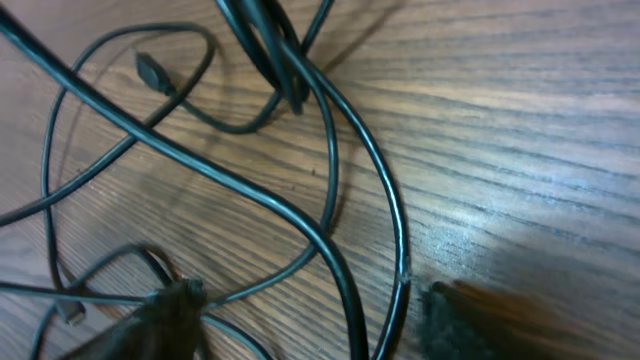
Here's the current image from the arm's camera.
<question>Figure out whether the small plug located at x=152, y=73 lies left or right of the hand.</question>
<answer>Left.</answer>
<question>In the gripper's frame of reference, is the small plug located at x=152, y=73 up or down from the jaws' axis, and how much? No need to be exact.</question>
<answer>0.05 m up.</answer>
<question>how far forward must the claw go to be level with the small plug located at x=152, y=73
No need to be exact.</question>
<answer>About 0.13 m.</answer>
